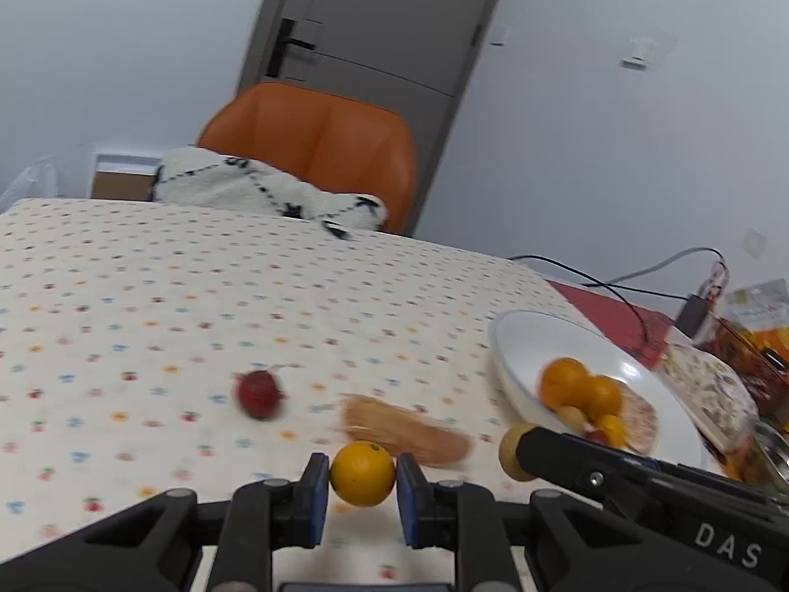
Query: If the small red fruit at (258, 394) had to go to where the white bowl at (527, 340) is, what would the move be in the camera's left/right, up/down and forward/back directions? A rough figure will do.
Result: right by 19 cm, then up by 3 cm, then forward by 14 cm
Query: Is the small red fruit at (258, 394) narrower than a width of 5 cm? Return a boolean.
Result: true
